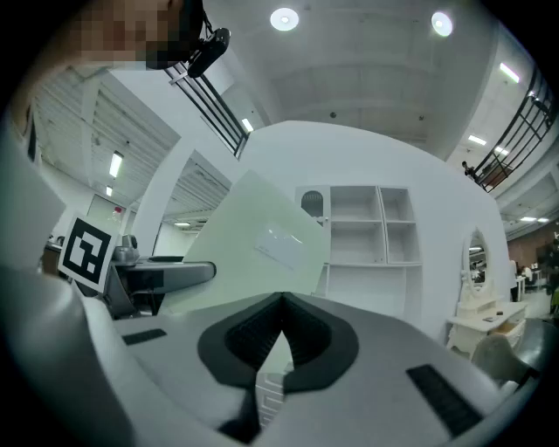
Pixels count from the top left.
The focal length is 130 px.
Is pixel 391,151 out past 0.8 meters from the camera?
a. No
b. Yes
b
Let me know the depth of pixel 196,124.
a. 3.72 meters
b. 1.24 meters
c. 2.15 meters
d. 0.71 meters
b
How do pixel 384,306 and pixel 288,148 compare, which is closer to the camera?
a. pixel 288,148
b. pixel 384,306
b
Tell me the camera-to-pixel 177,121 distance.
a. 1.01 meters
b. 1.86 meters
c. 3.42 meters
a
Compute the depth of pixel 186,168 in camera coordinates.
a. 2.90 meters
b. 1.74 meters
b
